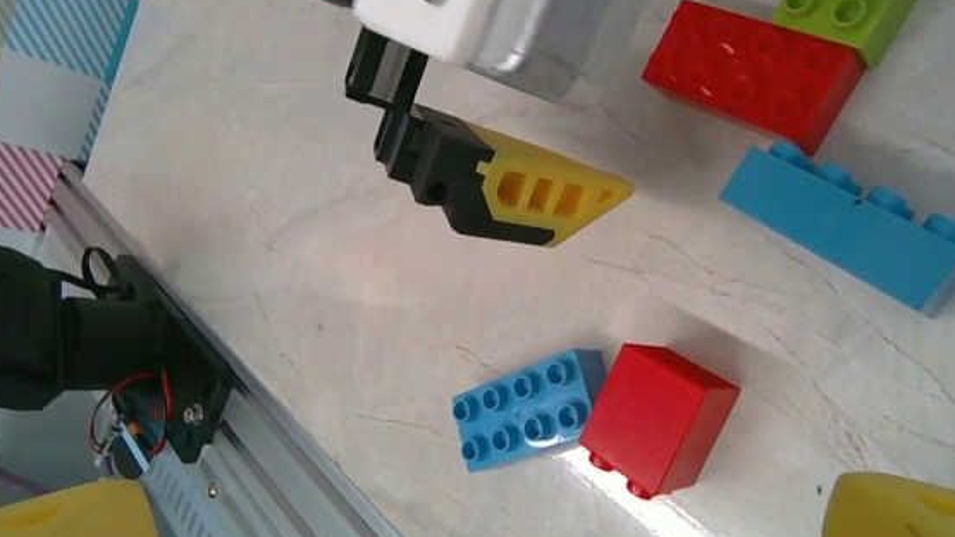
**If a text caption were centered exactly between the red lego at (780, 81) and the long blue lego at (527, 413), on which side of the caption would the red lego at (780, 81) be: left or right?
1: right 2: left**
1

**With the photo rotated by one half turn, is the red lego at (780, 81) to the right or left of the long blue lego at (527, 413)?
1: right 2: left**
2

